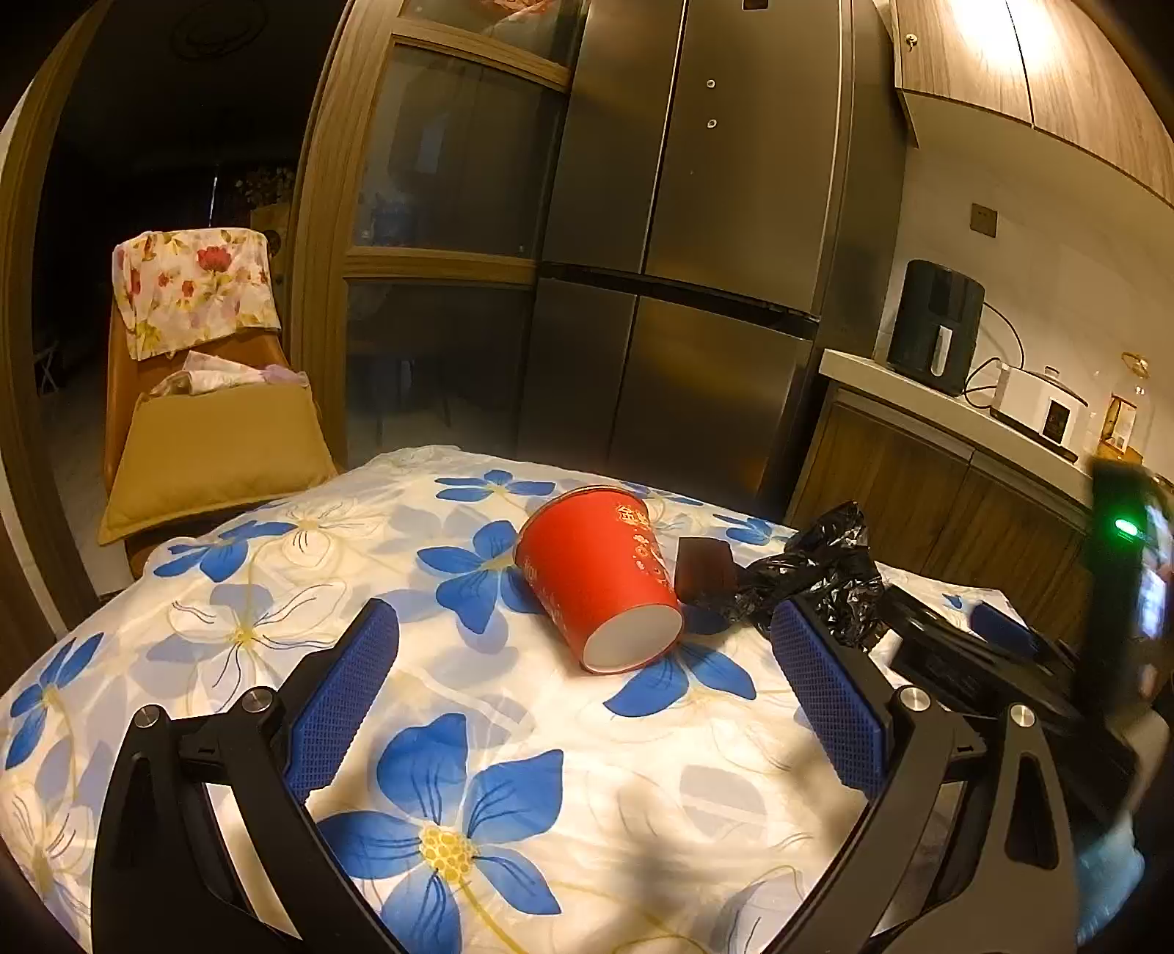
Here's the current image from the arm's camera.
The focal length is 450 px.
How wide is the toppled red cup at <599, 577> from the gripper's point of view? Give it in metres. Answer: 0.065 m
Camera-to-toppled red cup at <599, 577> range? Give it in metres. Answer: 0.204 m
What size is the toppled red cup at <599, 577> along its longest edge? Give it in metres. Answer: 0.098 m
